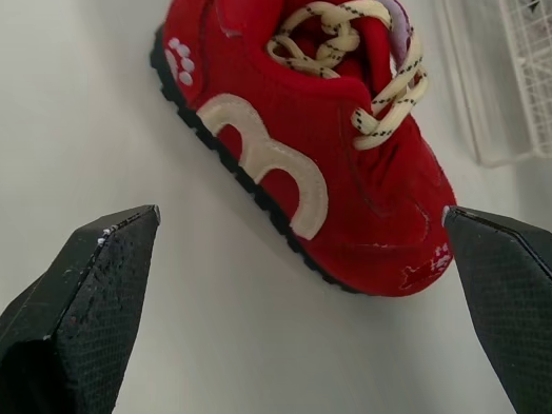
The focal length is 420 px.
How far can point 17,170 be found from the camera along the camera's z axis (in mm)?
126

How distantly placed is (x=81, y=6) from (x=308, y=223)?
0.117 m

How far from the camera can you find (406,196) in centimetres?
16.5

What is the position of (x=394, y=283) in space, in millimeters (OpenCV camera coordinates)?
(50, 32, 177)

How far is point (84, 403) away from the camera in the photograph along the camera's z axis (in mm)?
64

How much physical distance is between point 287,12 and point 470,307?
0.109 metres

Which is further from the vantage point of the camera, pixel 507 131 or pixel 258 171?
pixel 507 131

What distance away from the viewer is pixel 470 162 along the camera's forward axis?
283mm

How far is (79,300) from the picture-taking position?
0.203 feet

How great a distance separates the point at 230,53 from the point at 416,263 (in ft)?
0.375

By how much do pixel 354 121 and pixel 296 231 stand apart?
0.053m

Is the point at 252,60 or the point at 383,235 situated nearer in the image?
the point at 252,60

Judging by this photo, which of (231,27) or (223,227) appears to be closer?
(231,27)

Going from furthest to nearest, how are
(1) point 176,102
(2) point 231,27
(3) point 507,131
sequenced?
(3) point 507,131, (1) point 176,102, (2) point 231,27

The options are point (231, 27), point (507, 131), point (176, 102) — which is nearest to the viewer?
point (231, 27)

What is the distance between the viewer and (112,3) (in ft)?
0.506

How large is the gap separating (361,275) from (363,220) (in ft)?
0.090

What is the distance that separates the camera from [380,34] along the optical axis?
0.451 ft

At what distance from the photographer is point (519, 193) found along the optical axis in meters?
0.314

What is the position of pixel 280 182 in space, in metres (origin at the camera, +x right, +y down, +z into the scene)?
(0.002, -0.009, 0.153)

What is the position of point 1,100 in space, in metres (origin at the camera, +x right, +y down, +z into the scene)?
(-0.087, -0.034, 0.127)

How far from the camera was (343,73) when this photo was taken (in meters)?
0.144
